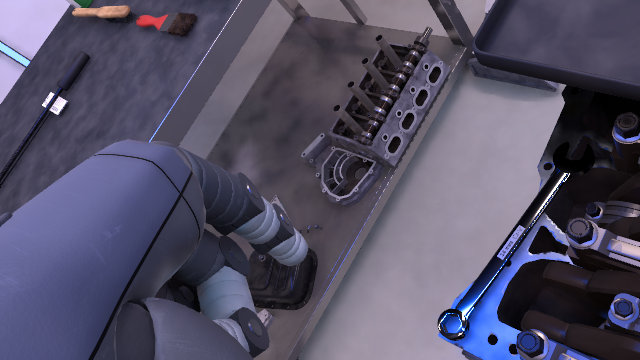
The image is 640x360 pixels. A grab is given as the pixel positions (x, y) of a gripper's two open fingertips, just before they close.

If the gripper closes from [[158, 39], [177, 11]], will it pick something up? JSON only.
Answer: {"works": true}

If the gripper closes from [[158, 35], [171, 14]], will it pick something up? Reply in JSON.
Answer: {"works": true}

